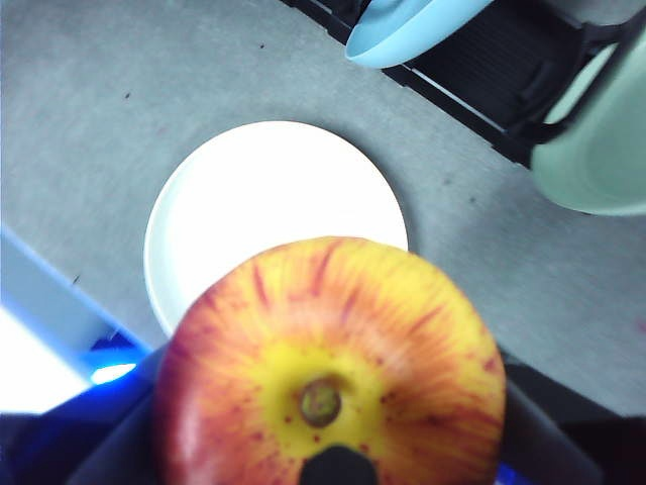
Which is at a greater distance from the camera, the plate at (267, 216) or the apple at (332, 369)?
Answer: the plate
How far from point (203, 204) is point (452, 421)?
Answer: About 32.3 cm apart.
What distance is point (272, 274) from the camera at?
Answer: That's 8.6 cm.
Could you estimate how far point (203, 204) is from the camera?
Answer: About 37.0 cm from the camera.
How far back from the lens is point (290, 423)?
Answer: Its depth is about 7.8 cm.
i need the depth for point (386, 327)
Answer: Around 8.1 cm.
